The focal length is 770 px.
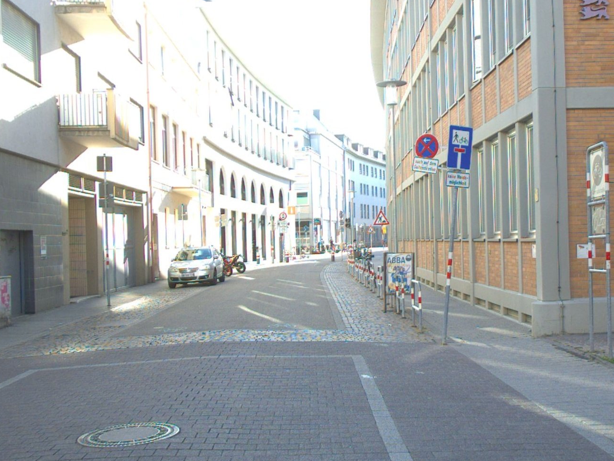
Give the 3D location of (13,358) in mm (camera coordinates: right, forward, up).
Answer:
(-4466, 12071, -1864)

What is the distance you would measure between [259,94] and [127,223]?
140 feet

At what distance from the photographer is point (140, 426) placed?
21.3ft

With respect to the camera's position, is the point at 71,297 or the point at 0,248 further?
the point at 71,297

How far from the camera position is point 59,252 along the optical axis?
20789mm

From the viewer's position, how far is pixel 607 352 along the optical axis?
9736mm

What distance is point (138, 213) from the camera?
31260 millimetres

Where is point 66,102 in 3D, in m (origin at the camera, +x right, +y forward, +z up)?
(-6.31, 20.81, 3.18)

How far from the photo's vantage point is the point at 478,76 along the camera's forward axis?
16915 millimetres

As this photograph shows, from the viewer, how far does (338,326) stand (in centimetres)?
1406

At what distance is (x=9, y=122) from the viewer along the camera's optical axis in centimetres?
1743

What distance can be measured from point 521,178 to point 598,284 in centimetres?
234

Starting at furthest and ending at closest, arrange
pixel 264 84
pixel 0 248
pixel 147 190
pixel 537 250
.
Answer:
pixel 264 84 → pixel 147 190 → pixel 0 248 → pixel 537 250

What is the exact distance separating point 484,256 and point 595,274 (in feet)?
20.9

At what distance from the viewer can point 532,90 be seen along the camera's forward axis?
12.5 m

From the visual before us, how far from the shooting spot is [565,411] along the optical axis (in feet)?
22.4

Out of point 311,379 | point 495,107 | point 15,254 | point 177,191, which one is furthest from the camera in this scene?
point 177,191

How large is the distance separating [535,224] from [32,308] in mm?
12354

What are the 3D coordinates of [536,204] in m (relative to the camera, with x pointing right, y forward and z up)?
(3.81, 12.50, 0.41)

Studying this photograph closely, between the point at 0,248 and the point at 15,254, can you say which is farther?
the point at 15,254

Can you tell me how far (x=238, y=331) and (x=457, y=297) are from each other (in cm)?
769

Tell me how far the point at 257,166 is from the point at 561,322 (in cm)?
5853

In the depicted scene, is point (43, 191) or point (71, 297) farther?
point (71, 297)
